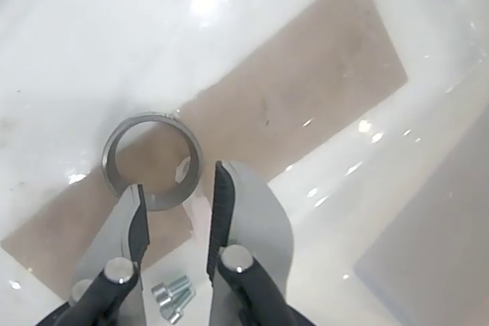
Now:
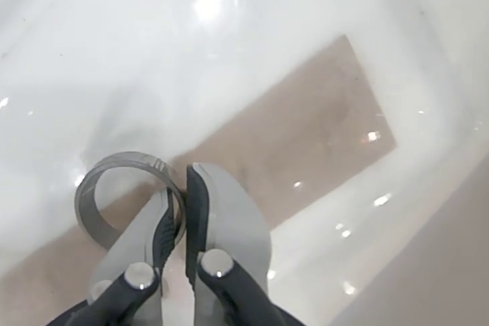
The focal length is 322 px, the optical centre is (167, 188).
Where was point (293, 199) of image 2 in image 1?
[311, 134]
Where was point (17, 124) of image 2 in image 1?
[50, 59]
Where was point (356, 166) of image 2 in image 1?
[370, 99]
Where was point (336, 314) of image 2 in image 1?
[354, 254]
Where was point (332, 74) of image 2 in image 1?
[345, 7]
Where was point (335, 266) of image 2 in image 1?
[352, 204]
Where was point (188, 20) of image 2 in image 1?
out of view
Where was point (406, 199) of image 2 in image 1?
[418, 134]
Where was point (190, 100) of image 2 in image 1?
[214, 33]
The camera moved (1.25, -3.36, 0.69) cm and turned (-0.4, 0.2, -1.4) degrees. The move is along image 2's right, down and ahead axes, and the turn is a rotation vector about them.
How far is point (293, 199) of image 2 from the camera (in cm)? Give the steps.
Match in image 1: (311, 134)
Lens distortion: small
Corrected for the turn = (311, 134) rotated by (0.4, -0.2, 1.4) degrees = (311, 135)
Shift in y = 135 - 199 = -64 px
Pixels from centre = 135 - 188 = -53 px
Depth = (focal length * move down - pixels from centre * move ahead) / shift = (322 * (-3.36) - (-53) * 0.69) / (-64) = (-1081.92 - (-36.57)) / (-64) = -1045.35 / (-64) = 16.3 cm
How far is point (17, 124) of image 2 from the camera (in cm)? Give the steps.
Match in image 1: (50, 59)
Lens distortion: small
Corrected for the turn = (50, 59) rotated by (0.4, -0.2, 1.4) degrees = (52, 53)
Shift in y = 53 - 124 = -71 px
Pixels from centre = 53 - 188 = -135 px
Depth = (focal length * move down - pixels from centre * move ahead) / shift = (322 * (-3.36) - (-135) * 0.69) / (-71) = (-1081.92 - (-93.15)) / (-71) = -988.77 / (-71) = 13.9 cm
